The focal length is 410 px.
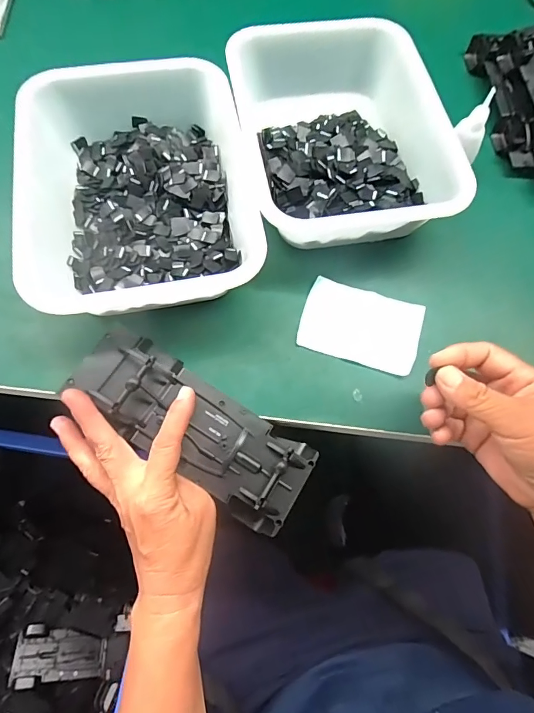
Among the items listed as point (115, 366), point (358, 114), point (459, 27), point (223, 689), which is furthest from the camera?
point (459, 27)

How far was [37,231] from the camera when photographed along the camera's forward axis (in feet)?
1.095

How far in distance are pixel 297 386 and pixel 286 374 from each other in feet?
0.046

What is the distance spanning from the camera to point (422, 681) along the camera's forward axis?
32.9cm

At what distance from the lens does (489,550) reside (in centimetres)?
54.0

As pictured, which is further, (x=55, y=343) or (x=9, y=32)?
(x=9, y=32)

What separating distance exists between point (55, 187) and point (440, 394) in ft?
1.218

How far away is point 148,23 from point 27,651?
914mm

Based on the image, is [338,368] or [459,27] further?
[459,27]

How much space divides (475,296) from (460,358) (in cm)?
15.0

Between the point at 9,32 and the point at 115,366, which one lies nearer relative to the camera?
the point at 115,366

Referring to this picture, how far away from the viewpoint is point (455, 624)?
0.370 metres

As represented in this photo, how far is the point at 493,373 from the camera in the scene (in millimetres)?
281

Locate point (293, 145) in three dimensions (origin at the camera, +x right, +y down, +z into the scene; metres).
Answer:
(0.027, -0.214, 0.415)

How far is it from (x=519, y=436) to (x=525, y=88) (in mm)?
390

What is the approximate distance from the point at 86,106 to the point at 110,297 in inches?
8.31

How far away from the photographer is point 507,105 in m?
0.441

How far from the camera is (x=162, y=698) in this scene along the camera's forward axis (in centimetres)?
25.4

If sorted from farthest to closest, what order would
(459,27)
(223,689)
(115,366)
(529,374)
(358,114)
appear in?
1. (459,27)
2. (358,114)
3. (223,689)
4. (115,366)
5. (529,374)

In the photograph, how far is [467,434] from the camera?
1.008ft

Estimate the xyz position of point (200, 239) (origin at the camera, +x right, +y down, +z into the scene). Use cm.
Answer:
(-6.1, -10.8, 37.6)

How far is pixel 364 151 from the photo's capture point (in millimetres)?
409

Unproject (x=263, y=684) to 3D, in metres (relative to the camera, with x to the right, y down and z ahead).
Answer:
(-0.003, 0.288, 0.359)
